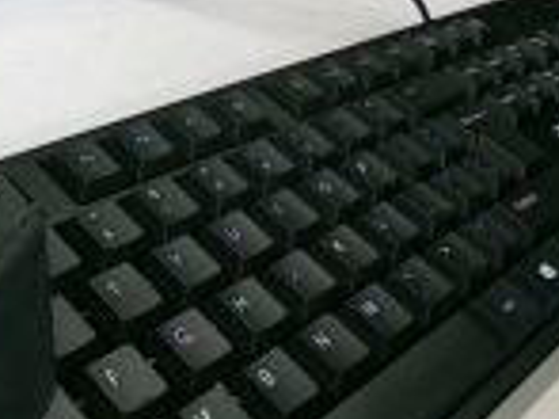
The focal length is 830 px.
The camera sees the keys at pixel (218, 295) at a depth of 20.4 centimeters.
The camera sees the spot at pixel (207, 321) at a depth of 19.0 centimeters.
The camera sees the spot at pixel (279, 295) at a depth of 20.7 centimeters.
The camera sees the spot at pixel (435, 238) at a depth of 24.4 centimeters.
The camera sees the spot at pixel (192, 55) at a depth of 31.7 centimeters.
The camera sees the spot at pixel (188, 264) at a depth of 20.1 centimeters.
